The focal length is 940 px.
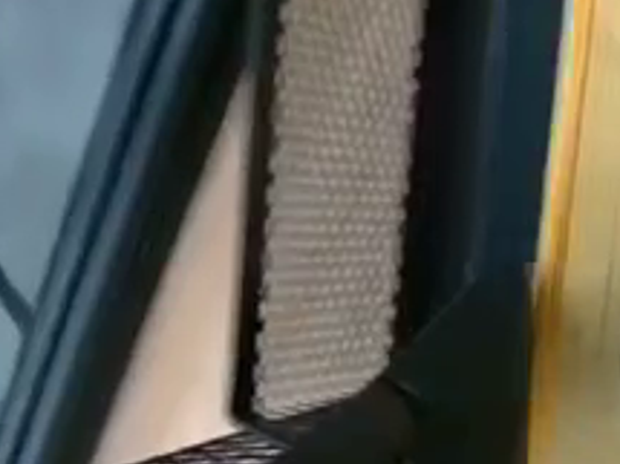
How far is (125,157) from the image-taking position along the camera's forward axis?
261 mm

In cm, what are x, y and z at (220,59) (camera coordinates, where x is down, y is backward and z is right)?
(-4.4, -24.2, -2.2)

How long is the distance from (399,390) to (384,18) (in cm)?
12.1

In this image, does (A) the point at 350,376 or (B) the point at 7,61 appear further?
(B) the point at 7,61

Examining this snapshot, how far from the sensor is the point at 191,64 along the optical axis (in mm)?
241

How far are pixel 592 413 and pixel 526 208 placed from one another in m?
0.089

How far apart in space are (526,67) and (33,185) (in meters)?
2.076

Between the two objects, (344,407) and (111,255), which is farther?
(111,255)

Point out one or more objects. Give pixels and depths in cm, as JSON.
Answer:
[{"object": "small black rectangular organizer box", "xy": [425, 47], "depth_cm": 18.9}]

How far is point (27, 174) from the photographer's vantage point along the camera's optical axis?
217.9 cm

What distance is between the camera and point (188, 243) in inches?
10.59

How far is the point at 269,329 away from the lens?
0.179 meters

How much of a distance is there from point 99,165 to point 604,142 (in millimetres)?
192

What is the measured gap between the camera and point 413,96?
18.9 cm

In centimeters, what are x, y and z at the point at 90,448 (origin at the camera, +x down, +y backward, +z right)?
(6.4, -30.5, -6.3)

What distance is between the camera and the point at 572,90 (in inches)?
3.76

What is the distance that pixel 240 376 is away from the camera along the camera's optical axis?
0.589 feet

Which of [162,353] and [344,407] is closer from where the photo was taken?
[344,407]
